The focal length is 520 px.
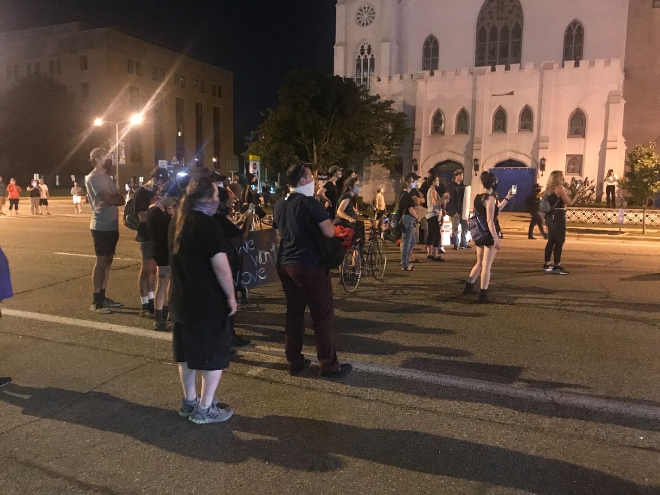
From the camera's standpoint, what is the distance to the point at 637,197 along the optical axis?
24.0m

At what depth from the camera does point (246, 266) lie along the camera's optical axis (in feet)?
23.0

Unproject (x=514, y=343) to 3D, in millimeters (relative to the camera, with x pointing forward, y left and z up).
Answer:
(5695, -2006, -1041)

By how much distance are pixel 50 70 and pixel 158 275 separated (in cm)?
7034

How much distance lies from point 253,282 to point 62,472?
162 inches

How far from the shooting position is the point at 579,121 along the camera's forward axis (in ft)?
100

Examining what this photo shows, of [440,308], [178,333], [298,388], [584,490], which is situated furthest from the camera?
[440,308]

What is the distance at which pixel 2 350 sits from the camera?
5.39m

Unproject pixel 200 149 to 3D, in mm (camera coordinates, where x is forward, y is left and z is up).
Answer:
(78188, 19351, 14635)

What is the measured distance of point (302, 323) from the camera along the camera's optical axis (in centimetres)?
470

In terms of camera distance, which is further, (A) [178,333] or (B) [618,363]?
(B) [618,363]

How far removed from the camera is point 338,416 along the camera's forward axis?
394 cm

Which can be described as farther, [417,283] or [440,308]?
[417,283]

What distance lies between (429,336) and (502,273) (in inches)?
170

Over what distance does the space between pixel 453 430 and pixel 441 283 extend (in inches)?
206

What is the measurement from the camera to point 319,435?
3.66 meters

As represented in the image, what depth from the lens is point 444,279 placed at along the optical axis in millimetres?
9125

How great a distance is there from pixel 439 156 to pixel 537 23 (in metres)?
11.7

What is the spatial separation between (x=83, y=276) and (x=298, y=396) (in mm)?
6410

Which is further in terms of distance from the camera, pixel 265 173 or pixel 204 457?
pixel 265 173

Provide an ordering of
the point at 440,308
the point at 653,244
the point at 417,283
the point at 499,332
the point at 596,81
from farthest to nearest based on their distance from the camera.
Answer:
1. the point at 596,81
2. the point at 653,244
3. the point at 417,283
4. the point at 440,308
5. the point at 499,332

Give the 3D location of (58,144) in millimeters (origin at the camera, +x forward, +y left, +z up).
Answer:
(55625, 28867, 10905)

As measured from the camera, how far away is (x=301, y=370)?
189 inches
